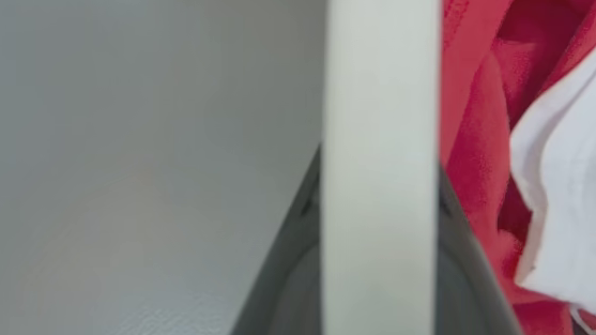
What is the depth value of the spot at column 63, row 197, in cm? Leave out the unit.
20.9
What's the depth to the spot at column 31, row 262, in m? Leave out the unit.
0.212
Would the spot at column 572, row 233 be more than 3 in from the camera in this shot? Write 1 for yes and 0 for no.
1
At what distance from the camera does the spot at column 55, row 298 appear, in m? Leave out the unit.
0.216
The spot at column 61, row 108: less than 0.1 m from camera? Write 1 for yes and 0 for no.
0
